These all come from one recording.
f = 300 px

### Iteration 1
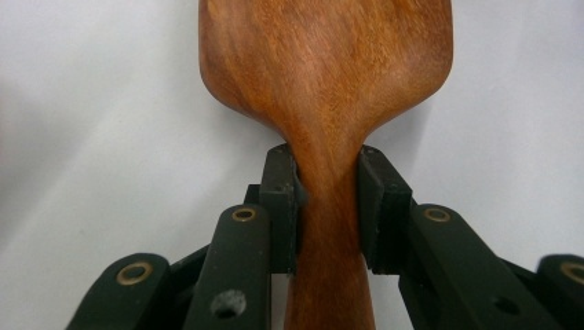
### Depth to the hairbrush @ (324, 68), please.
The estimated depth of the hairbrush @ (324, 68) from the camera is 8.9 cm.

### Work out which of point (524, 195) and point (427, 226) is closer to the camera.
Depth-wise, of point (524, 195) and point (427, 226), the nearer is point (427, 226).

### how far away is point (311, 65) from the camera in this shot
The z-distance from the camera to point (311, 65) is 8.9 cm.

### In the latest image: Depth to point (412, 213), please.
The camera sees point (412, 213) at a depth of 7.3 cm.

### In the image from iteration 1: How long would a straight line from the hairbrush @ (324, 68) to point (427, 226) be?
distance from the hairbrush @ (324, 68) to point (427, 226) is roughly 5.3 cm


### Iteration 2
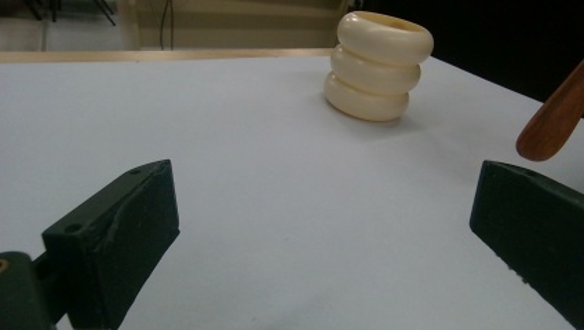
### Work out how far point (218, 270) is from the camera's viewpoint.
Point (218, 270) has a depth from the camera of 16.4 cm.

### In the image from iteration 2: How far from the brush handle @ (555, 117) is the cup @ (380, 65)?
From the cup @ (380, 65) to the brush handle @ (555, 117) it is 15.1 cm.

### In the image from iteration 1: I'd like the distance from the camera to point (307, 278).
The distance between the lens and point (307, 278) is 8.4 cm.

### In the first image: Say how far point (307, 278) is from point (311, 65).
As the crow flies, point (307, 278) to point (311, 65) is 6.2 cm.

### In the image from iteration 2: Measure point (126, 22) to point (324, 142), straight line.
As the crow flies, point (126, 22) to point (324, 142) is 155.7 cm.

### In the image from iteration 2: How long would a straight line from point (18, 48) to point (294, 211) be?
Point (294, 211) lies at a distance from point (18, 48) of about 271.6 cm.

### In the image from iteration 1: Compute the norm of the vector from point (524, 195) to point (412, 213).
The 3D distance between point (524, 195) and point (412, 213) comes to 7.8 cm.

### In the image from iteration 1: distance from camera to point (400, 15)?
The estimated depth of point (400, 15) from the camera is 9.1 cm.

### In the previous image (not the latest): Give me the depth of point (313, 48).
From the lens, point (313, 48) is about 8.9 cm away.

